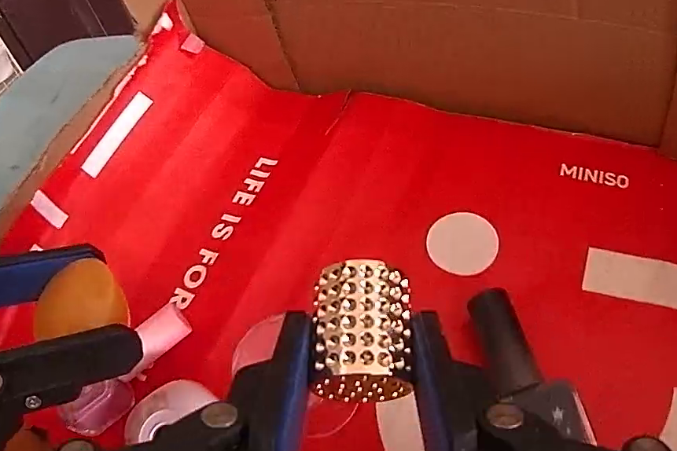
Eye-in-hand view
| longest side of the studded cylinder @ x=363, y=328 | 0.036 meters |
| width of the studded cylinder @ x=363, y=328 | 0.023 meters |
